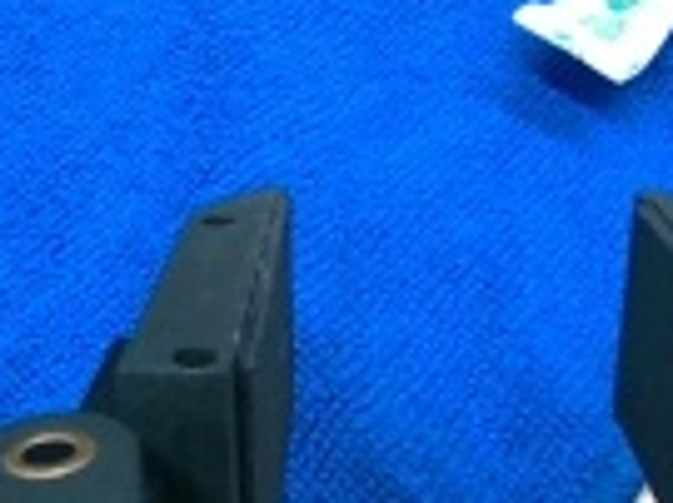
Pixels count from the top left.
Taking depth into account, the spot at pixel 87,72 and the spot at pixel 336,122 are 0.044 m apart.
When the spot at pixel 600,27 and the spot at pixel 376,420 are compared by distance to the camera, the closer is the spot at pixel 376,420.
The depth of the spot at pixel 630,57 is 0.172 m.
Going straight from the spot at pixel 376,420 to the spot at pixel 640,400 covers 0.052 m.
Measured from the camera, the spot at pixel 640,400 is 0.099 m away.
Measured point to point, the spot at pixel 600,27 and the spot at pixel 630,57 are 0.009 m apart.
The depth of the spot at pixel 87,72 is 0.185 m.
